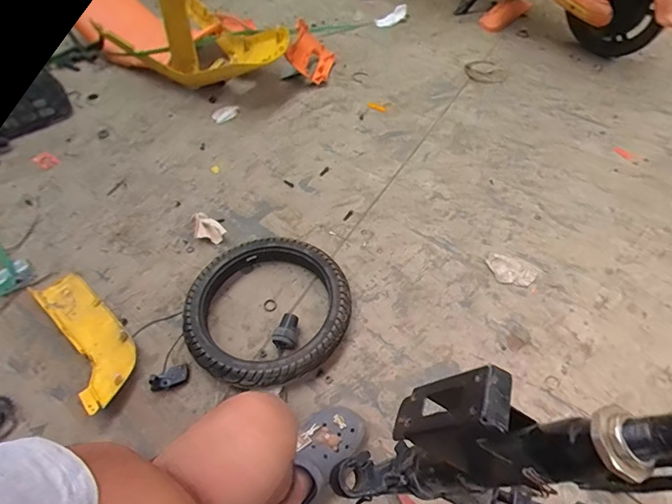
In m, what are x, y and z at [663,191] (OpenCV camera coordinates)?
(0.926, -0.172, 1.199)

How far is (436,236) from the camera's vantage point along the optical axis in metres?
1.11

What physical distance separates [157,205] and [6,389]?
1.670ft

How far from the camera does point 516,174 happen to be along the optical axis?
4.094 ft

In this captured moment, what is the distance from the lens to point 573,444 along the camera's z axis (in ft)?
0.98

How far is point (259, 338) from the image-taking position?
933mm

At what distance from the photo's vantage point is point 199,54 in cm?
135.6

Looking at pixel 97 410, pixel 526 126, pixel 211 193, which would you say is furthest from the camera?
pixel 526 126

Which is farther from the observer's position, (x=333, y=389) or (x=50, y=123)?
(x=50, y=123)

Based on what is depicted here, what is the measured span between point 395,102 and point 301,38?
1.338 feet

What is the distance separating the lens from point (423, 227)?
3.709ft

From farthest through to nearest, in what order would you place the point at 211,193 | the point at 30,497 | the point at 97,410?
the point at 211,193
the point at 97,410
the point at 30,497

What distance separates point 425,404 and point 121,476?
0.827 feet

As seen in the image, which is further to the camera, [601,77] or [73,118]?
[601,77]

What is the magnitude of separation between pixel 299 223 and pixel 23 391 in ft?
2.27

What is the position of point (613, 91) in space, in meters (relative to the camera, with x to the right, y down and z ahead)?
(0.953, -0.549, 1.453)

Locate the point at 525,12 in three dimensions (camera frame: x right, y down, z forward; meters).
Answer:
(0.799, -1.010, 1.786)

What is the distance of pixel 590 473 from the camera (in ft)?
0.99

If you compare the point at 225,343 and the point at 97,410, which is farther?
the point at 225,343

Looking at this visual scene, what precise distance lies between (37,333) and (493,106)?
1.44 m

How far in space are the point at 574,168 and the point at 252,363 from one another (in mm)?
1078

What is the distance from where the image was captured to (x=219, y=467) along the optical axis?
15.27 inches

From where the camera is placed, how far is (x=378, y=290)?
101.3cm
